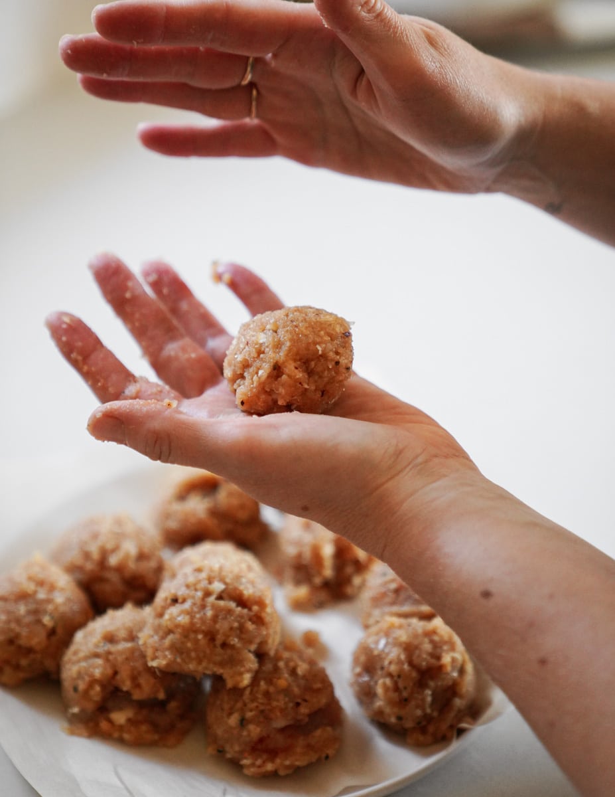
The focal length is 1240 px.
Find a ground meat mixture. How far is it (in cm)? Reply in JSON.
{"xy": [212, 615], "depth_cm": 42.3}
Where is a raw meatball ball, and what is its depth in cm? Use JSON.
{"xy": [123, 686], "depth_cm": 43.4}
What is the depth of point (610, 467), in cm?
55.1
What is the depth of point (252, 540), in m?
0.515
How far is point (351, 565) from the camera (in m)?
0.492
